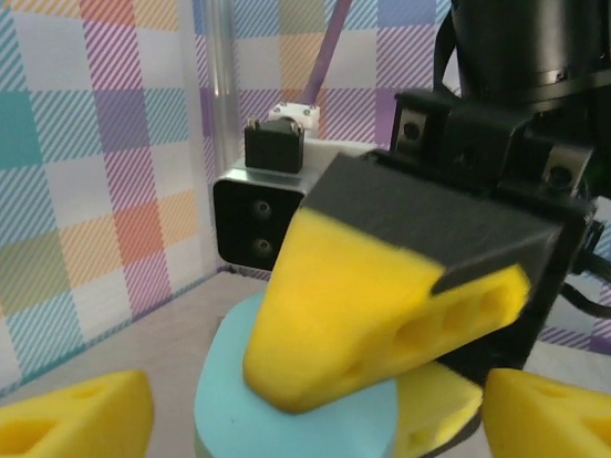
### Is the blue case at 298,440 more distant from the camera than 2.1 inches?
yep

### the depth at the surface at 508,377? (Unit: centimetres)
8.8 centimetres

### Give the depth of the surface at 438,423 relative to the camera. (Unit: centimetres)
10.8 centimetres

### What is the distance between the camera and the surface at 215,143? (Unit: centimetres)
83.3 centimetres

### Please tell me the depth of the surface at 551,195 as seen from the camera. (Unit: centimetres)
10.9 centimetres

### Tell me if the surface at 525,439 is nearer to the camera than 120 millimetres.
yep

